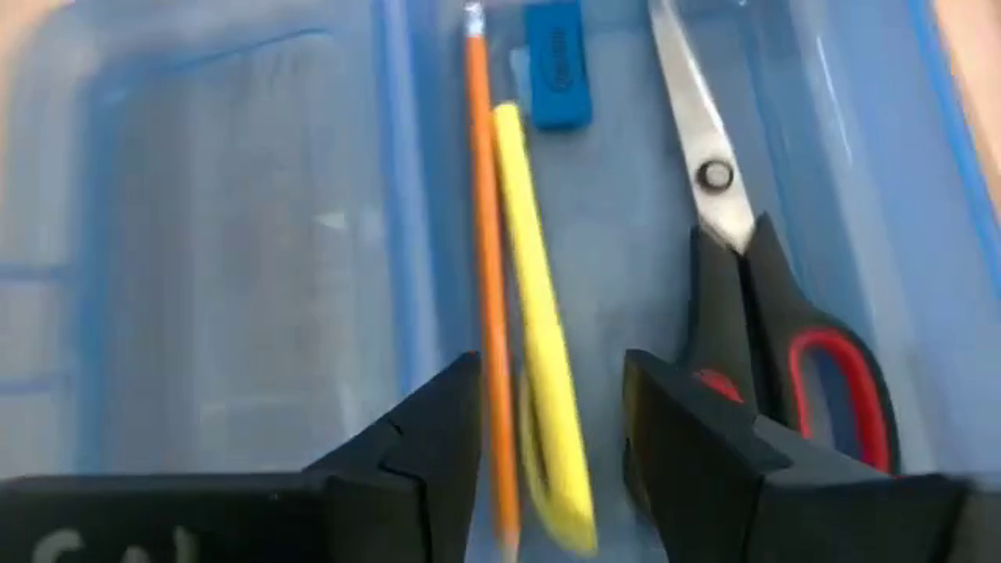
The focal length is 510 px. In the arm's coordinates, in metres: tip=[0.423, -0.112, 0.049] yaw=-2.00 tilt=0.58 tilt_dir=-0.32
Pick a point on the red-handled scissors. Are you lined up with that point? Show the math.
Red-handled scissors: pixel (753, 315)
Spot straight below the gripper: (550, 381)
Offset right in the picture ≈ 0.060 m
Offset up in the picture ≈ 0.019 m
Picture right, in the arm's axes = (cos(yaw), sin(yaw)) = (cos(-2.00), sin(-2.00)) = (-0.416, -0.909)
Picture up, in the arm's axes = (-sin(yaw), cos(yaw)) = (0.909, -0.416)
Move = offset right * picture right + offset up * picture up = 0.060 * (-0.416, -0.909) + 0.019 * (0.909, -0.416) = (-0.008, -0.062) m
Goal = tip + move = (0.423, -0.112) + (-0.008, -0.062) = (0.415, -0.174) m
Length of the move = sqrt((-0.008)^2 + (-0.062)^2) = 0.063 m
Lined up (within 0.02 m)? 0.063 >= 0.02, so no
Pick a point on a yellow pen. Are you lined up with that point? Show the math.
Yellow pen: pixel (560, 491)
Spot straight below the gripper: (550, 381)
Offset right in the picture ≈ 0.002 m
Offset up in the picture ≈ -0.028 m
Picture right, in the arm's axes = (cos(yaw), sin(yaw)) = (cos(-2.00), sin(-2.00)) = (-0.416, -0.909)
Picture up, in the arm's axes = (-sin(yaw), cos(yaw)) = (0.909, -0.416)
Move = offset right * picture right + offset up * picture up = 0.002 * (-0.416, -0.909) + (-0.028) * (0.909, -0.416) = (-0.026, 0.010) m
Goal = tip + move = (0.423, -0.112) + (-0.026, 0.010) = (0.397, -0.102) m
Length of the move = sqrt((-0.026)^2 + 0.010^2) = 0.028 m
Lined up (within 0.02 m)? 0.028 >= 0.02, so no
